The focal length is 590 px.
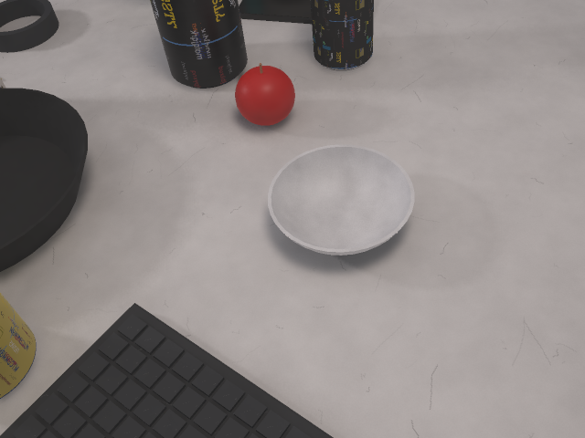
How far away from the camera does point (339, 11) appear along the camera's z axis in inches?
23.41

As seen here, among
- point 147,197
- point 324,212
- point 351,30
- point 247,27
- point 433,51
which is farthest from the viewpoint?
point 247,27

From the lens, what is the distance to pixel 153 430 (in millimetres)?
392

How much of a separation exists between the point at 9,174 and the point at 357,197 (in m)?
0.342

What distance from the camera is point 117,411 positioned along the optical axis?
1.310ft

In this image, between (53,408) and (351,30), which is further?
(351,30)

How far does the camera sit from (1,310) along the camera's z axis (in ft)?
1.334

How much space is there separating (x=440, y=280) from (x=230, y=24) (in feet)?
1.112

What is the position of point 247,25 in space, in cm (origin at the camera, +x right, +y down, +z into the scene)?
(-5.6, -23.9, 73.1)

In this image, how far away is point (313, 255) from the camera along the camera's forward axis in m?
0.491

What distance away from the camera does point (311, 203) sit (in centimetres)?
52.4

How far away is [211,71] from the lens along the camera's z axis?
63.1 centimetres

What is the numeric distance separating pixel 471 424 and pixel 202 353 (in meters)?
0.189

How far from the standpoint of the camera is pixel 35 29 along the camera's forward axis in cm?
72.9

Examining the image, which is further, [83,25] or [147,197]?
[83,25]

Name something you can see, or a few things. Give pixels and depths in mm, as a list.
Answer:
- bowl (341, 199): 524 mm

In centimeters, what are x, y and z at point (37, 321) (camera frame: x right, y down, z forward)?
(-20.3, 8.2, 47.2)

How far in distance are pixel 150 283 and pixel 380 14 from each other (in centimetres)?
44.3
